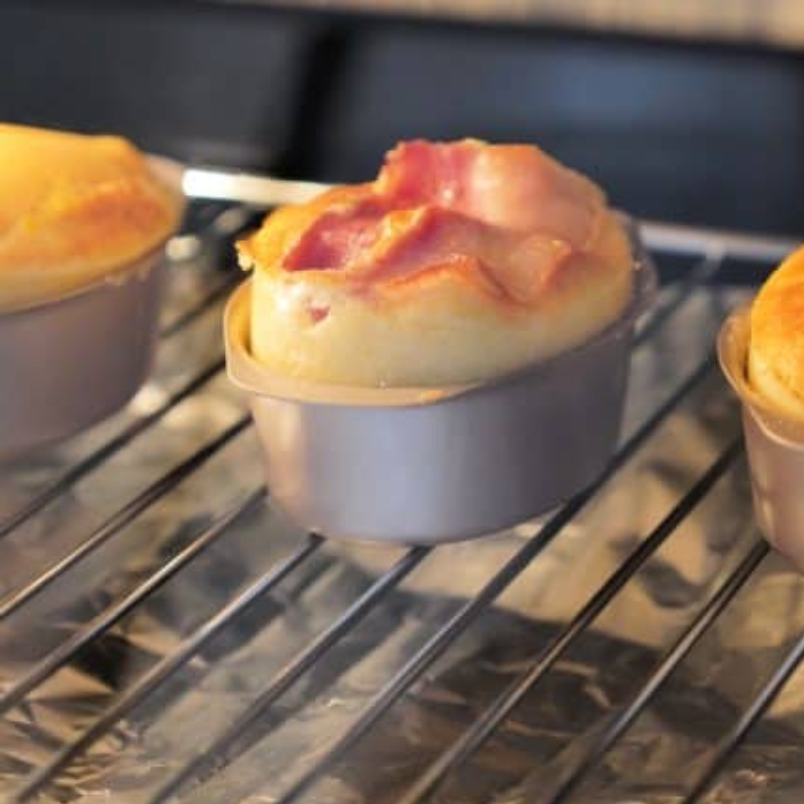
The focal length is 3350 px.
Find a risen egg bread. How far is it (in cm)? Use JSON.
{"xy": [438, 269], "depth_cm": 72.3}
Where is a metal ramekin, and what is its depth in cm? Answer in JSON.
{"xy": [440, 440], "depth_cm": 73.0}
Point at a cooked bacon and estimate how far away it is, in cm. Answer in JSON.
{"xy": [457, 216], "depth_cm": 73.7}
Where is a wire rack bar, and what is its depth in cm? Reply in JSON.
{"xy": [463, 617], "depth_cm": 71.5}
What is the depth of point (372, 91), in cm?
90.8
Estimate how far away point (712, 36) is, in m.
0.863
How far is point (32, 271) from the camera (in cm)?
76.7
